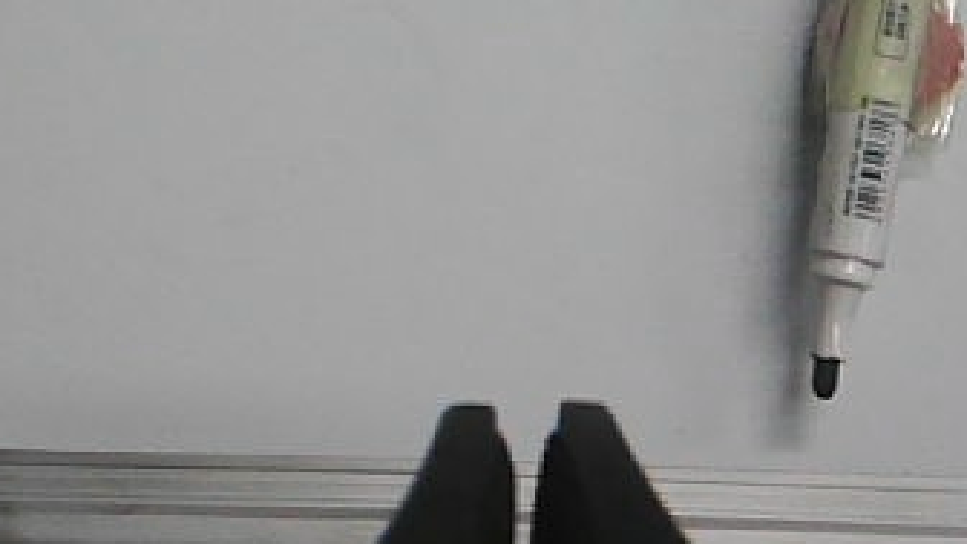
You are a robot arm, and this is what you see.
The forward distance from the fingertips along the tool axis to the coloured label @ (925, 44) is 7 in.
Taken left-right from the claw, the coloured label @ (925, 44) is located 3 in right.
